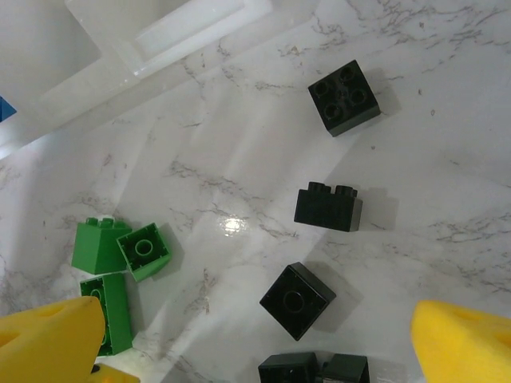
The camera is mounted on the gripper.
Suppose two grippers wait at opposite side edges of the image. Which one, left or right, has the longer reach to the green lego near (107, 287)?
right
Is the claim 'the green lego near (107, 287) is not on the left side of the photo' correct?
no
